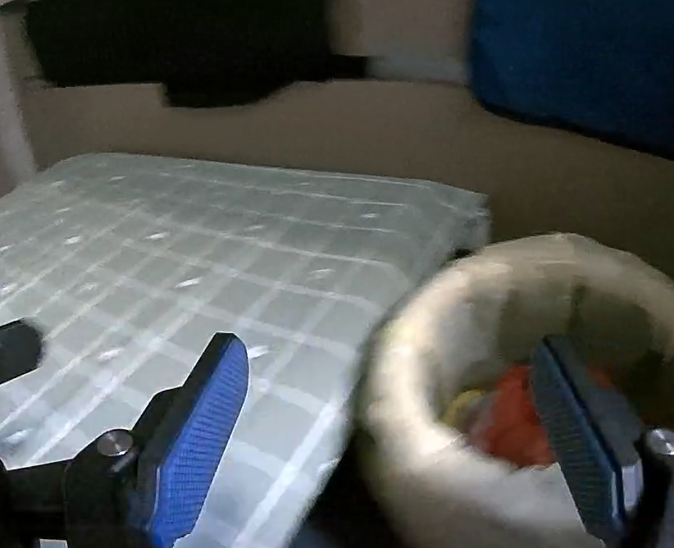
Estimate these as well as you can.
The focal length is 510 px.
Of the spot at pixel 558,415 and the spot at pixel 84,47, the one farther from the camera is the spot at pixel 84,47.
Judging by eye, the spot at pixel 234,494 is 25 centimeters from the camera.
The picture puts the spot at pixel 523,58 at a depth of 40 centimeters.
